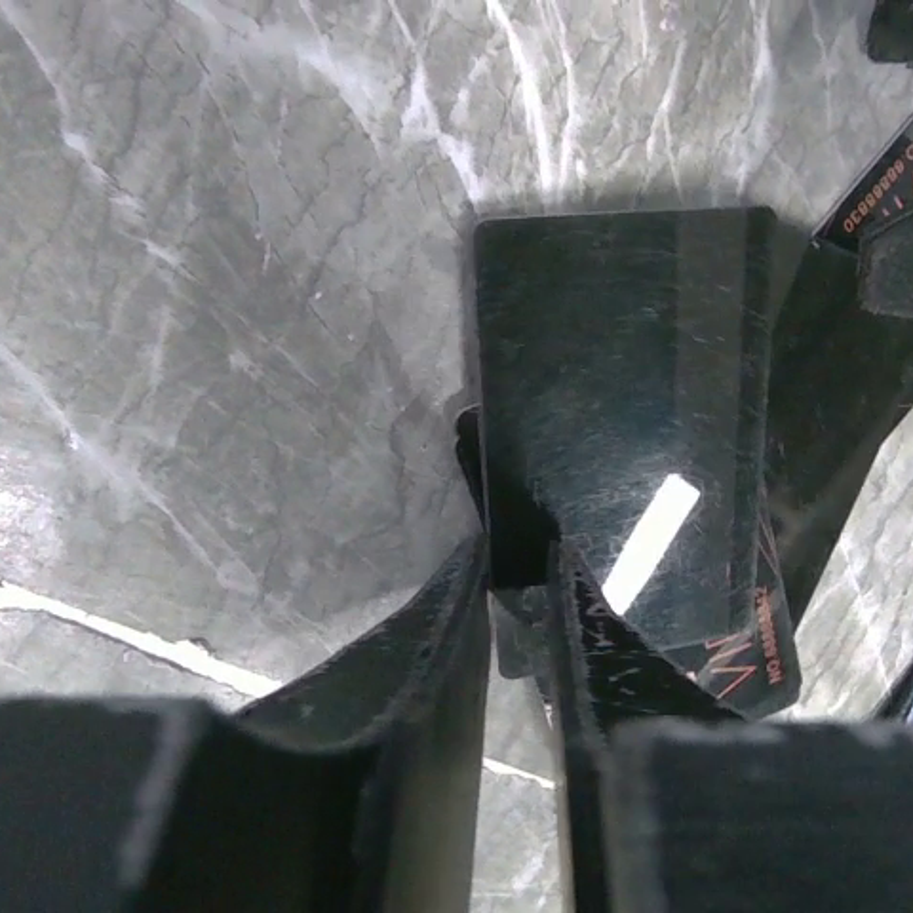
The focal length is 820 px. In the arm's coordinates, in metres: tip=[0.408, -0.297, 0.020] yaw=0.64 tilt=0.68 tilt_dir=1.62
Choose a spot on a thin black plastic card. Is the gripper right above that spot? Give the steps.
Thin black plastic card: at (617, 360)
Where the gripper would land: (506, 541)
Offset right in the picture ≈ 0.016 m
Offset up in the picture ≈ 0.037 m
Picture right, in the arm's axes = (cos(yaw), sin(yaw)) = (cos(0.64), sin(0.64)) = (0.802, 0.597)
Picture up, in the arm's axes = (-sin(yaw), cos(yaw)) = (-0.597, 0.802)
Move = offset right × picture right + offset up × picture up = 0.016 × (0.802, 0.597) + 0.037 × (-0.597, 0.802) = (-0.009, 0.039) m
New position = tip + move = (0.408, -0.297) + (-0.009, 0.039) = (0.399, -0.258) m
Length of the move = √((-0.009)² + 0.039²) = 0.040 m
Lined up (within 0.02 m)? 0.040 ≥ 0.02, so no
